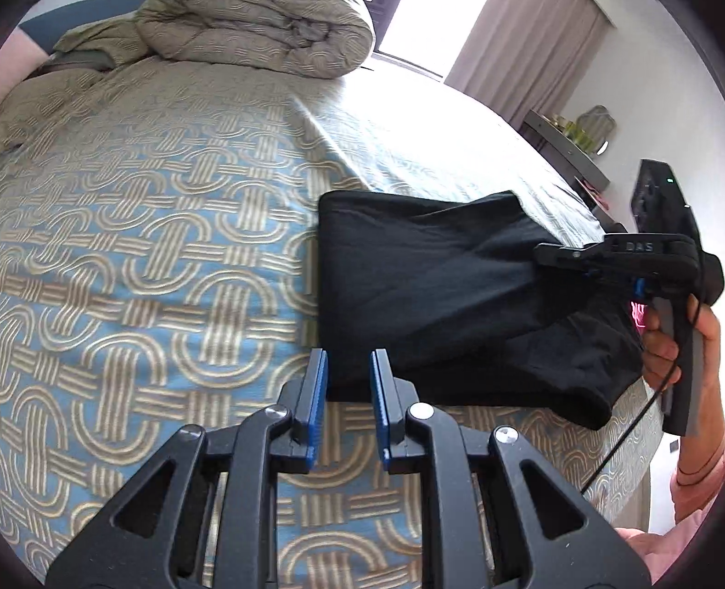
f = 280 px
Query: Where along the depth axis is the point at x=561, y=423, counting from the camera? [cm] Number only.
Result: 21.3
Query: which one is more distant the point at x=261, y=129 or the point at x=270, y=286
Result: point at x=261, y=129
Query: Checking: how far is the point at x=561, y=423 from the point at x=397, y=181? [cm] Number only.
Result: 34.5
